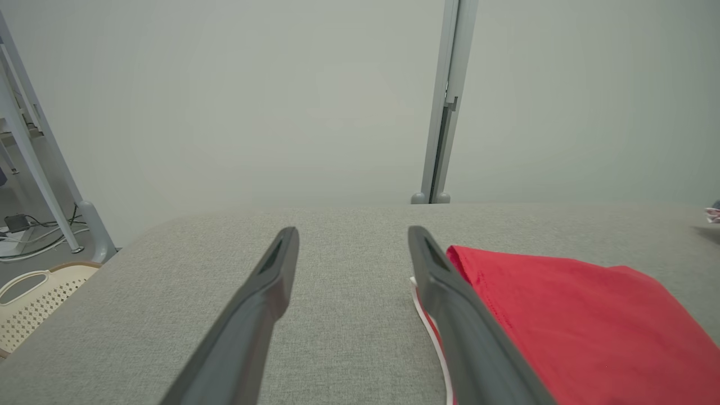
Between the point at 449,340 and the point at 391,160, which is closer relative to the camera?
the point at 449,340

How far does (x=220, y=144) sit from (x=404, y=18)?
1.778 feet

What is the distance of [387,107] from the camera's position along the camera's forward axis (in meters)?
0.698

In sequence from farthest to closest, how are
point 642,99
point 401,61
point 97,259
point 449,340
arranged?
point 97,259
point 642,99
point 401,61
point 449,340

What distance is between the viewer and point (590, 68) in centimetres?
67.2

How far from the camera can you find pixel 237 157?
733mm

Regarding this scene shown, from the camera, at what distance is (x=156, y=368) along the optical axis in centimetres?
21.3

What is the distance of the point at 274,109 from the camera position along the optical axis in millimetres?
682

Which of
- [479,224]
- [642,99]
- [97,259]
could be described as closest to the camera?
[479,224]

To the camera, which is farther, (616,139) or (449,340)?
(616,139)

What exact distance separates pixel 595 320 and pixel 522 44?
68.8 centimetres

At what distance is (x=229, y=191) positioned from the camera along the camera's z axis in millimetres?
777

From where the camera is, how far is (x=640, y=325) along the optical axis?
19.2 cm

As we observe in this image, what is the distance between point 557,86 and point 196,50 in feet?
2.887

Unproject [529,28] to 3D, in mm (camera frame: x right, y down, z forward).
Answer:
(387, -433, 626)

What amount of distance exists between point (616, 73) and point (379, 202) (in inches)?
27.50

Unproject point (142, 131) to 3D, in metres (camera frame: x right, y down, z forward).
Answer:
(-0.564, -0.210, 0.681)

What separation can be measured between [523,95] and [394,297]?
0.687 metres

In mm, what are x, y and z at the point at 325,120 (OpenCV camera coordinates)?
(-95, -240, 702)

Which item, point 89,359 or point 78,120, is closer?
point 89,359

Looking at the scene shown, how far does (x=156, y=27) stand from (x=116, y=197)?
0.479 meters

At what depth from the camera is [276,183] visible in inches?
30.49

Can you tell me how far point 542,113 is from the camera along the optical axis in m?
0.721
